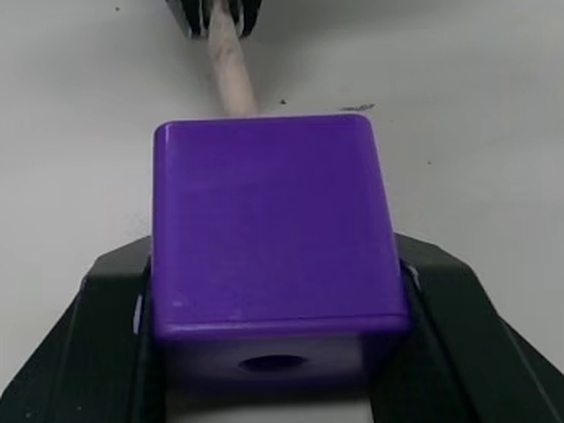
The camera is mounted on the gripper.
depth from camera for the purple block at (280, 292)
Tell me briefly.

71 mm.

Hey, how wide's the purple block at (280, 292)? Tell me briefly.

About 28 mm, judging by the image.

